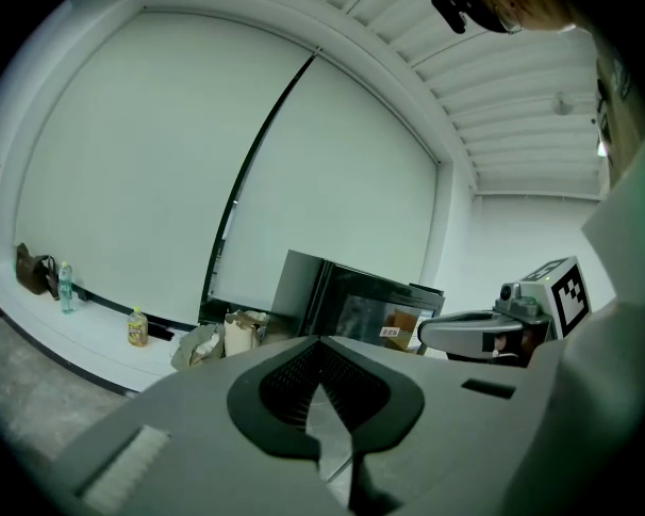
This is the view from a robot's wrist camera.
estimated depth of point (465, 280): 188.1 cm
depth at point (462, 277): 180.0 cm
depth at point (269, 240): 86.0 cm
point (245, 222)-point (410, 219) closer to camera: Point (245, 222)
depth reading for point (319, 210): 96.8 cm
